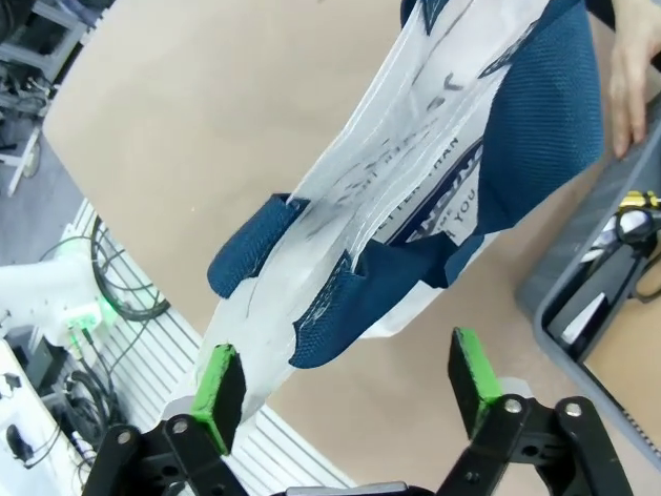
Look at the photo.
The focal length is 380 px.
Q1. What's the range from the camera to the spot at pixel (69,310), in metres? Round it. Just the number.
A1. 0.57

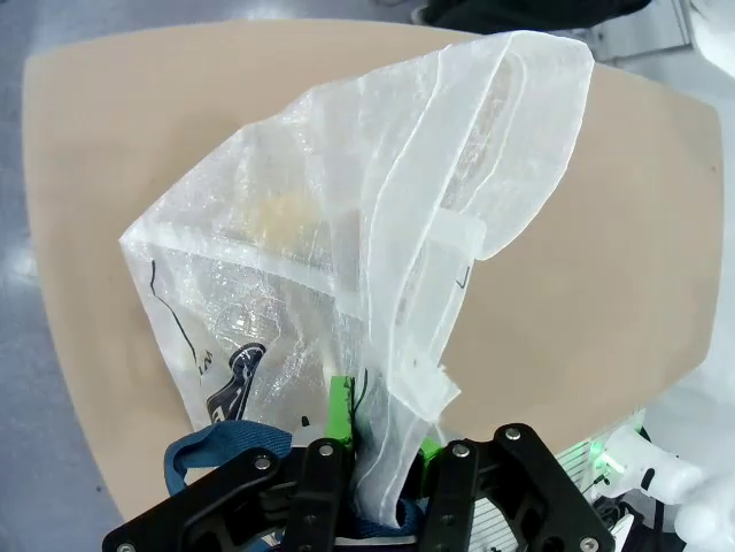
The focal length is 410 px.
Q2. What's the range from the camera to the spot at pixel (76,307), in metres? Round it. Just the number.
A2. 0.32

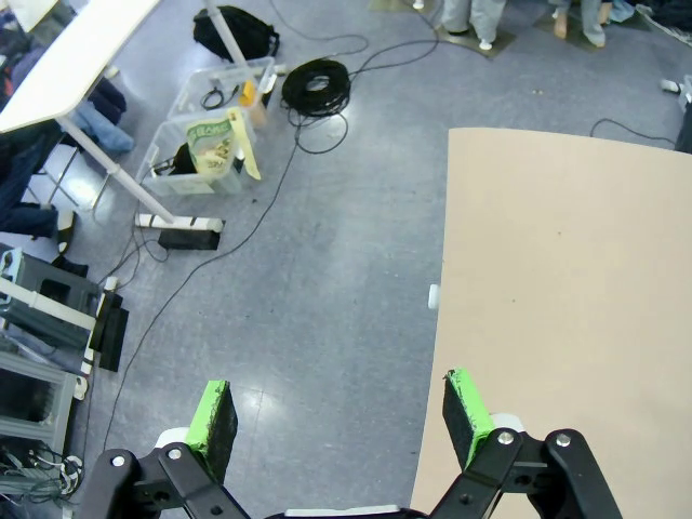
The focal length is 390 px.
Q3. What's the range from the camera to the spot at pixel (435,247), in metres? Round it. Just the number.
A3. 1.42

